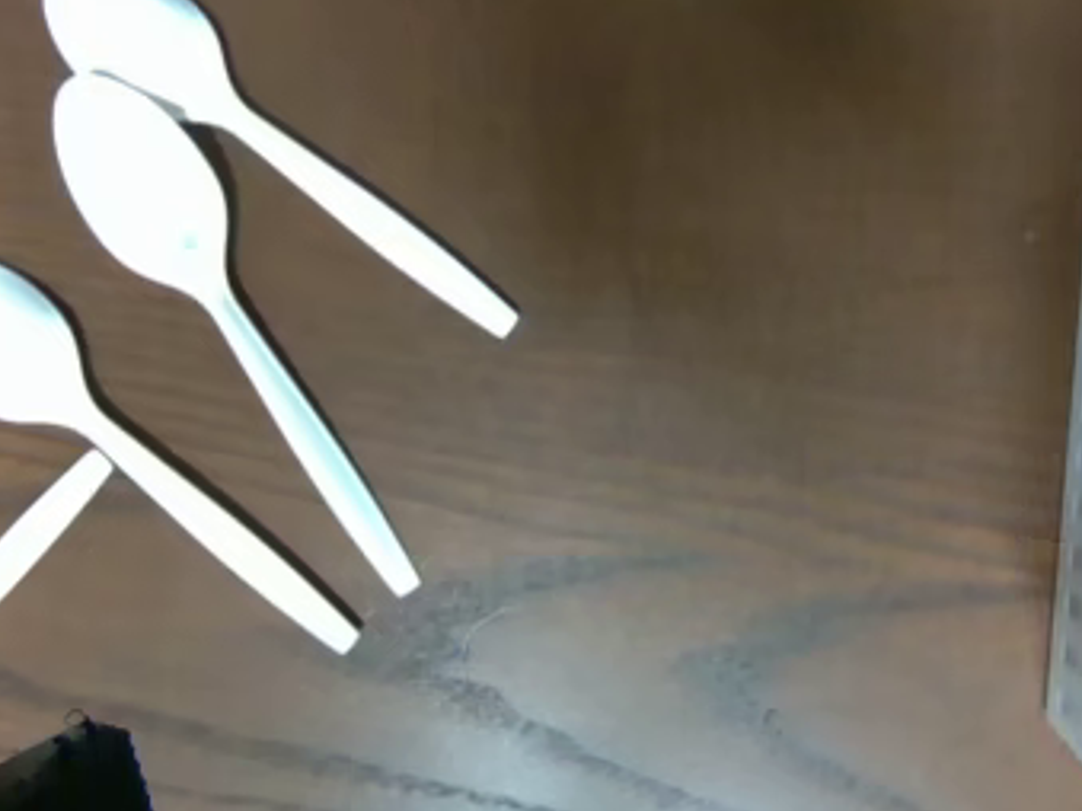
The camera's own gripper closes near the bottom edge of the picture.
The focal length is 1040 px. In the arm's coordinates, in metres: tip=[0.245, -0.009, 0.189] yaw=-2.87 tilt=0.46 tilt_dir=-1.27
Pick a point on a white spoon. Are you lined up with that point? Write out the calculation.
White spoon: at (142, 177)
Going straight down, the gripper lands at: (620, 539)
Error right in the image ≈ -0.135 m
Error up in the image ≈ 0.101 m
Image right, in the arm's axes = (cos(yaw), sin(yaw)) = (cos(-2.87), sin(-2.87)) = (-0.963, -0.268)
Image up, in the arm's axes = (-sin(yaw), cos(yaw)) = (0.268, -0.963)
Move = error right * image right + error up * image up = -0.135 * (-0.963, -0.268) + 0.101 * (0.268, -0.963) = (0.157, -0.061) m
New position = tip + move = (0.245, -0.009) + (0.157, -0.061) = (0.402, -0.070) m
Length of the move = sqrt(0.157^2 + (-0.061)^2) = 0.168 m
Lined up (within 0.02 m)? 0.168 >= 0.02, so no
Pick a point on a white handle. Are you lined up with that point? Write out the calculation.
White handle: at (320, 451)
Going straight down, the gripper lands at: (620, 539)
Error right in the image ≈ -0.086 m
Error up in the image ≈ 0.024 m
Image right, in the arm's axes = (cos(yaw), sin(yaw)) = (cos(-2.87), sin(-2.87)) = (-0.963, -0.268)
Image up, in the arm's axes = (-sin(yaw), cos(yaw)) = (0.268, -0.963)
Move = error right * image right + error up * image up = -0.086 * (-0.963, -0.268) + 0.024 * (0.268, -0.963) = (0.089, 0.000) m
New position = tip + move = (0.245, -0.009) + (0.089, 0.000) = (0.334, -0.009) m
Length of the move = sqrt(0.089^2 + 0.000^2) = 0.089 m
Lined up (within 0.02 m)? 0.089 >= 0.02, so no
